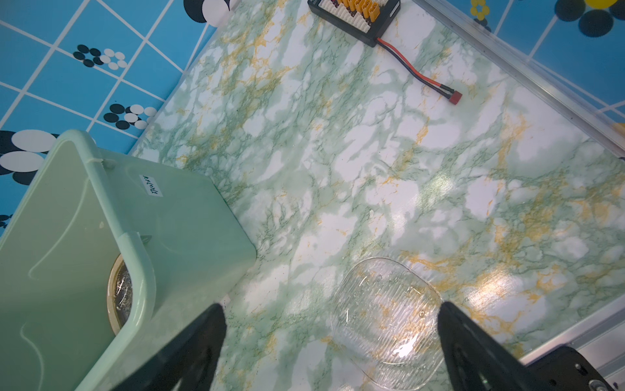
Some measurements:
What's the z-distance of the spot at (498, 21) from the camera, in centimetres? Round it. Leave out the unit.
30
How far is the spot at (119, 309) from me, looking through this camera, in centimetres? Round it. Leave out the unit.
42
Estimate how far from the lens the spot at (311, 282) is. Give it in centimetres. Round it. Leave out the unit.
34
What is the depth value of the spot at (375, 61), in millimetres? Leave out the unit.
336
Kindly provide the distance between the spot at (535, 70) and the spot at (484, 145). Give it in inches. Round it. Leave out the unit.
4
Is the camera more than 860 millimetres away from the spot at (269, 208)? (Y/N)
N
